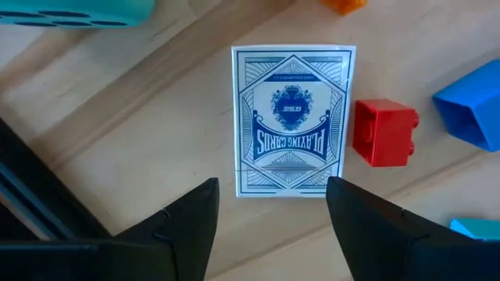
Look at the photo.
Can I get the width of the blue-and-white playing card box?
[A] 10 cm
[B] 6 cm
[B]
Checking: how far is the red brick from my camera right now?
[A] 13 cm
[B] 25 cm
[A]
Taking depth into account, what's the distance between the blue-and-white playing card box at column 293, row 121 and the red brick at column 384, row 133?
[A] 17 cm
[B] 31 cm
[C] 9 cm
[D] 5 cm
[D]
